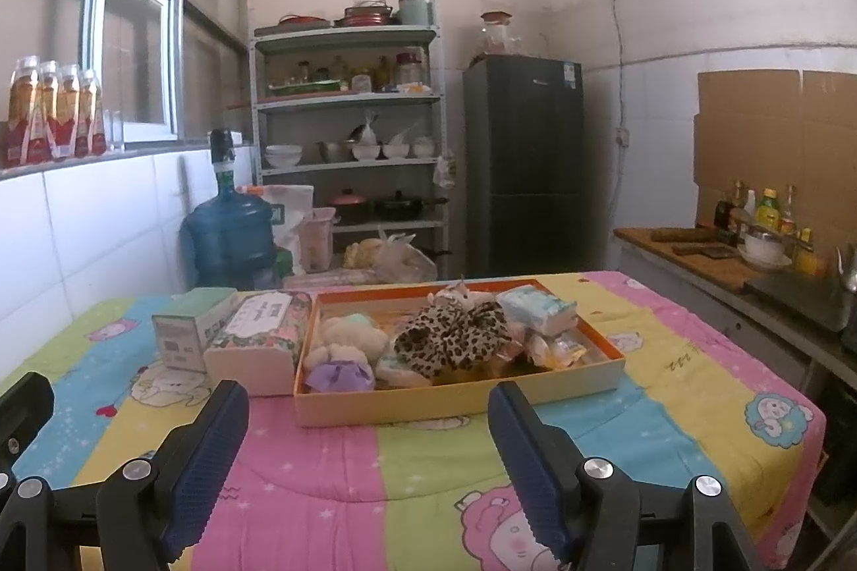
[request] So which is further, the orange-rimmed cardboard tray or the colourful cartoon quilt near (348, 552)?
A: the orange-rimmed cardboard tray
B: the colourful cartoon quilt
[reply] A
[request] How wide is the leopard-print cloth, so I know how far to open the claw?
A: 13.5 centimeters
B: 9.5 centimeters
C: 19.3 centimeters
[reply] B
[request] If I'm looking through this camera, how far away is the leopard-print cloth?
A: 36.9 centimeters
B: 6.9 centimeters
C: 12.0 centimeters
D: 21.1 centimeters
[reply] A
